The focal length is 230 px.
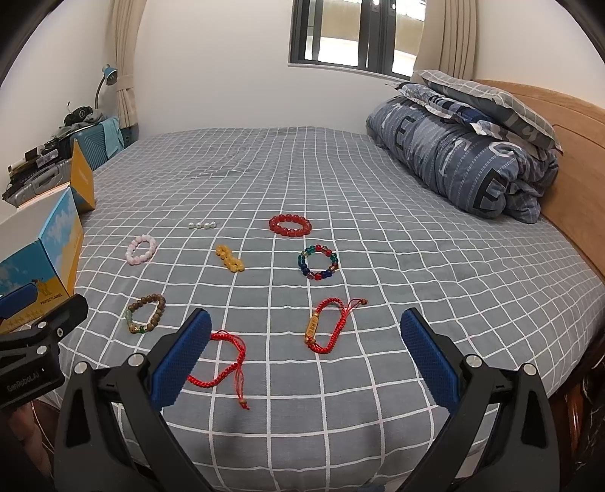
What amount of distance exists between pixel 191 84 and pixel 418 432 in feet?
5.031

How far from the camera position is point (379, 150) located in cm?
100.8

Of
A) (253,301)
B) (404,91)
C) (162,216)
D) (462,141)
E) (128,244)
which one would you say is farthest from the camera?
(404,91)

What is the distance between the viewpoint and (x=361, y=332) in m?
0.240

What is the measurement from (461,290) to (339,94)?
116.7 cm

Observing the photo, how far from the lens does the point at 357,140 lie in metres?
1.083

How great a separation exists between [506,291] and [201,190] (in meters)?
0.718

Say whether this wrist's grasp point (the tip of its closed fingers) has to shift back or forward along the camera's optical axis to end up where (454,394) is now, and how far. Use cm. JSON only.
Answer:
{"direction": "back", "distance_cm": 7.5}

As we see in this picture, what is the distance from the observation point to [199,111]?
104.3 cm

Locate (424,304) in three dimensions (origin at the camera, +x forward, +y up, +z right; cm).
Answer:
(27.7, -7.7, 15.3)

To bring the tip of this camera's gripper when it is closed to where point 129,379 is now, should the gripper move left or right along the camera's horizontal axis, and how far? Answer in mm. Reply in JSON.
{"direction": "left", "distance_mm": 60}

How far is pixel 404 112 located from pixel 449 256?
2.497ft

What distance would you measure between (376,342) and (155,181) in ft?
2.535

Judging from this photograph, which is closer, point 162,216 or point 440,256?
point 440,256

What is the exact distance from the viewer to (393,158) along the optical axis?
958mm

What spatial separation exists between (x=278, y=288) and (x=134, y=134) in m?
1.522

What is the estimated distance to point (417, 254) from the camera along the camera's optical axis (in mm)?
367

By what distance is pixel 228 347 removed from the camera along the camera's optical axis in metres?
0.208

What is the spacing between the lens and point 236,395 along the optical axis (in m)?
0.166

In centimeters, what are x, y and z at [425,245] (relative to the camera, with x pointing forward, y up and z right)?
(39.0, 0.3, 21.4)

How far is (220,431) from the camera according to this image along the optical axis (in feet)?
0.444

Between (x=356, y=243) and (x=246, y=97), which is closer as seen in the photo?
(x=356, y=243)

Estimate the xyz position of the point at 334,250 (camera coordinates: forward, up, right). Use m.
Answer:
(0.363, -0.006, 0.040)

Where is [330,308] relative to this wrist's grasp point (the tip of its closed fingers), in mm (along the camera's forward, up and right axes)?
(139, -36, 24)

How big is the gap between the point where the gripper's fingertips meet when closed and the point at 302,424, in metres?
0.112

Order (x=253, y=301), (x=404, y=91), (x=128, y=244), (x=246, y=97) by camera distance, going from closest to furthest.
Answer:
(x=253, y=301) → (x=128, y=244) → (x=404, y=91) → (x=246, y=97)

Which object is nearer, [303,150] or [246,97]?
[303,150]
